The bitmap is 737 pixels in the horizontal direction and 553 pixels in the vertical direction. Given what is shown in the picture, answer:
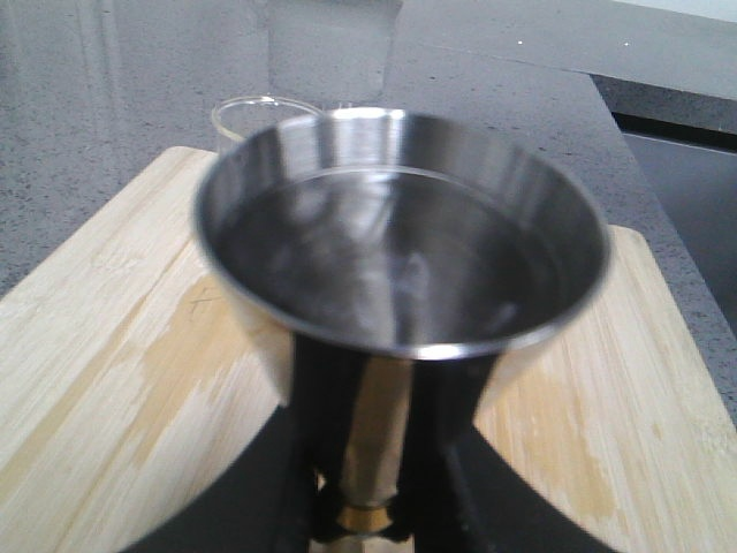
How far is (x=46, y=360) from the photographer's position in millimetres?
192

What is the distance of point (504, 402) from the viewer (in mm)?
210

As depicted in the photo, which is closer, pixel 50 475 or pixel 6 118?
pixel 50 475

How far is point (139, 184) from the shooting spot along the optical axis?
11.65 inches

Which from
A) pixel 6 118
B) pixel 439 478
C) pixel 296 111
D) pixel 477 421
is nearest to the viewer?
pixel 439 478

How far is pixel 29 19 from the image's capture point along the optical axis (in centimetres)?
55.2

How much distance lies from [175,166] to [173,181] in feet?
0.056

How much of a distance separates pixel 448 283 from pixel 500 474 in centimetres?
3.8

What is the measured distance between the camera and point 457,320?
10.4 centimetres

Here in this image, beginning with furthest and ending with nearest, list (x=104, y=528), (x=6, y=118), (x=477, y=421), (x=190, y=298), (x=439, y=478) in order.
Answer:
(x=6, y=118)
(x=190, y=298)
(x=477, y=421)
(x=104, y=528)
(x=439, y=478)

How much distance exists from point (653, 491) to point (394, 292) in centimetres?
14.2

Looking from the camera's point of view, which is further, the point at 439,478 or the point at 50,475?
the point at 50,475

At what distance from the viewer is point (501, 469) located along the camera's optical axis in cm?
7.7

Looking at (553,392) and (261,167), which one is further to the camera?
(553,392)

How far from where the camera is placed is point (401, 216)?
10.6 cm

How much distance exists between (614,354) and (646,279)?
0.070m

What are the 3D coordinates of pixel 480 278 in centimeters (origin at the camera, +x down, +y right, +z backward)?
(0.4, 2.0, -10.2)

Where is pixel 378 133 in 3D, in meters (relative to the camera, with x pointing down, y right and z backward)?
(-0.022, 0.002, -0.102)

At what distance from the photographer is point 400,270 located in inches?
4.21

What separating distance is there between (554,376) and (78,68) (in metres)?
0.439

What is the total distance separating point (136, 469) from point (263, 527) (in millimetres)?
120

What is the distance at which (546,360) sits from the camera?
0.760ft

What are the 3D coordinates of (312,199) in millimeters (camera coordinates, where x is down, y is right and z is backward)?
(-10, -10, -102)
